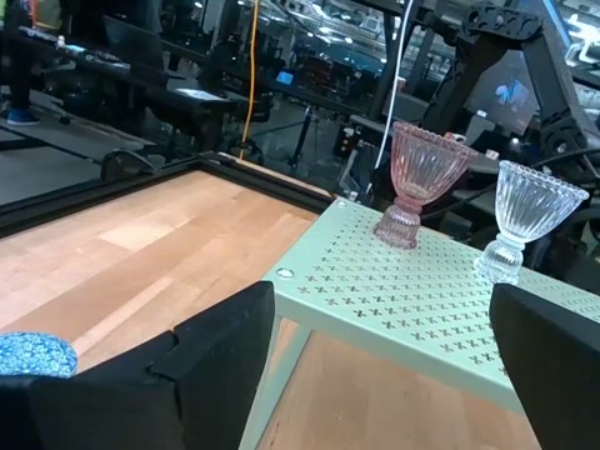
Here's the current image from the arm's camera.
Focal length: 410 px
### Check the distance from my fingertips to the pink stemmed holder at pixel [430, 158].
202 millimeters

